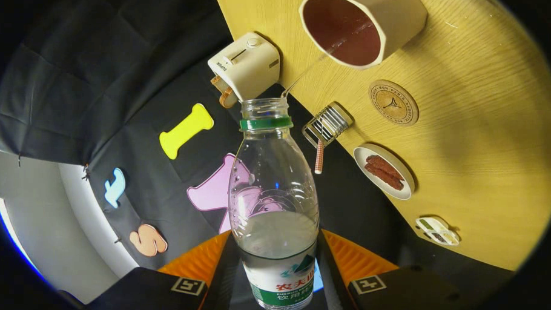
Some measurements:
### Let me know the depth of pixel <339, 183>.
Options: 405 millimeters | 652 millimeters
652 millimeters

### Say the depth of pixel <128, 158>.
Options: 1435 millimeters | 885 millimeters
885 millimeters

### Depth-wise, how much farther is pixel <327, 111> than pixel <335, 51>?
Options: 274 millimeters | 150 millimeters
274 millimeters

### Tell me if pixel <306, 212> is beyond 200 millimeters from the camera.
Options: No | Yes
No

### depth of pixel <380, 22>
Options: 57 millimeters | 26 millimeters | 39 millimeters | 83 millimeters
83 millimeters

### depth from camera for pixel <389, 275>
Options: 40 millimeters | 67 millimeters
67 millimeters

